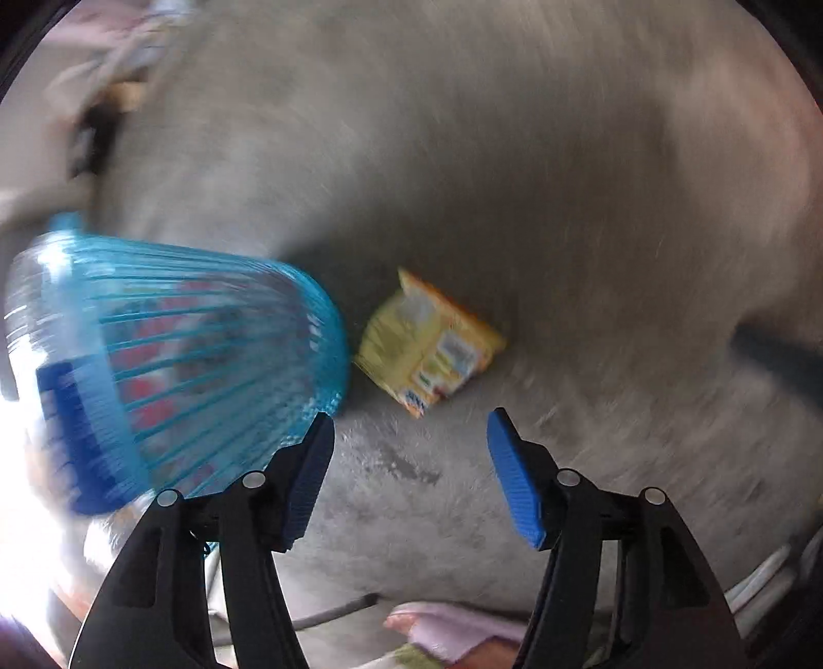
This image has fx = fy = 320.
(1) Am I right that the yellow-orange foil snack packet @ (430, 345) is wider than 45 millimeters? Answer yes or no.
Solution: yes
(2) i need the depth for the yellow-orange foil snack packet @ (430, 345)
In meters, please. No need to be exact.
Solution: 0.23 meters
